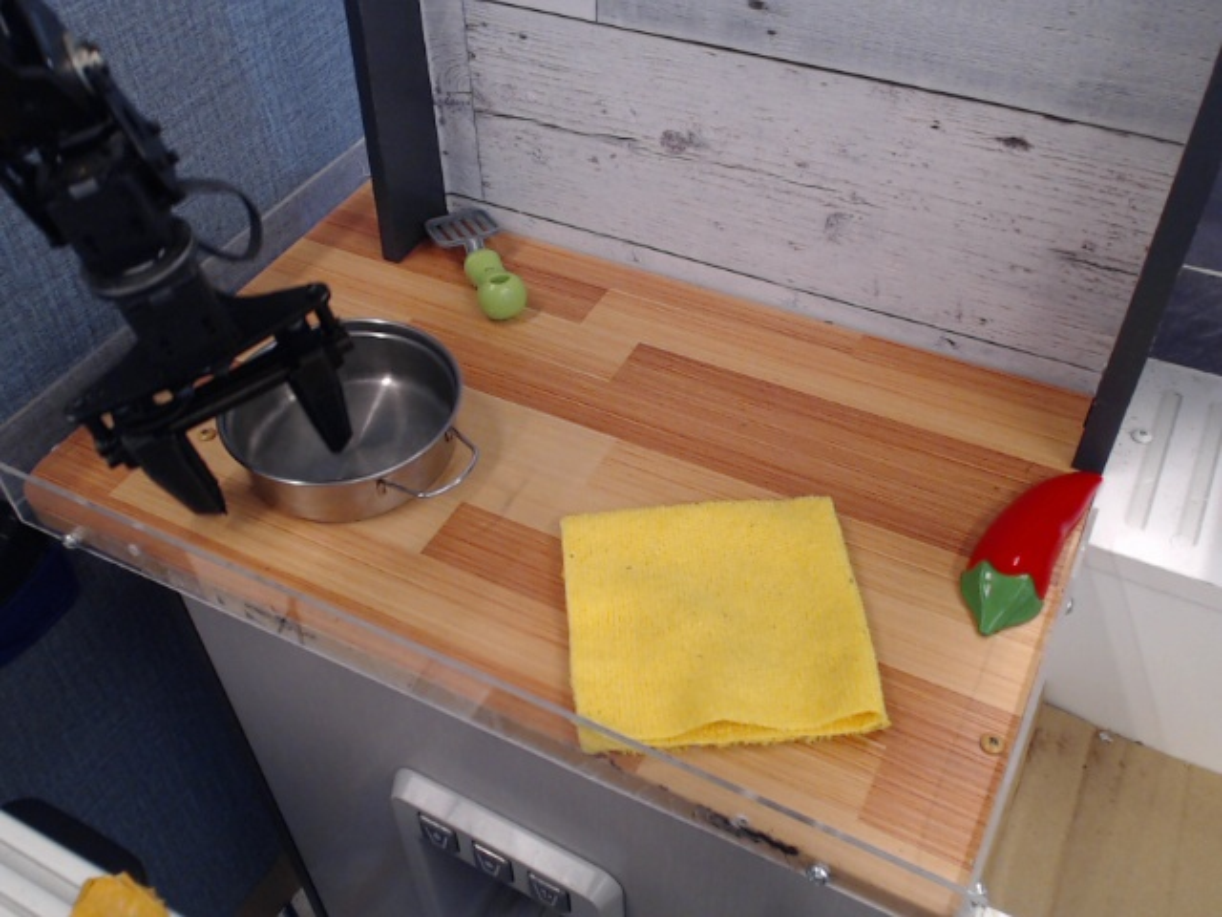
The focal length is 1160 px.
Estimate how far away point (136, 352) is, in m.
0.433
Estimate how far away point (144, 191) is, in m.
0.376
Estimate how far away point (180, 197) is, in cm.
38.9
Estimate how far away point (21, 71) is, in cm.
30.4
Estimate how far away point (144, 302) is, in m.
0.394
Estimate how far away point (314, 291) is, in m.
0.434
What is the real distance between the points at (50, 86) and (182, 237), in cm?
8.4
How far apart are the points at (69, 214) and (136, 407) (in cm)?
8.6
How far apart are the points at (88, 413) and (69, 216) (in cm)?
7.9
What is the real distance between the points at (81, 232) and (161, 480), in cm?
10.4
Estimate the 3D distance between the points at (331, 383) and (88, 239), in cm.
10.4
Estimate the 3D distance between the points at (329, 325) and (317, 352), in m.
0.014
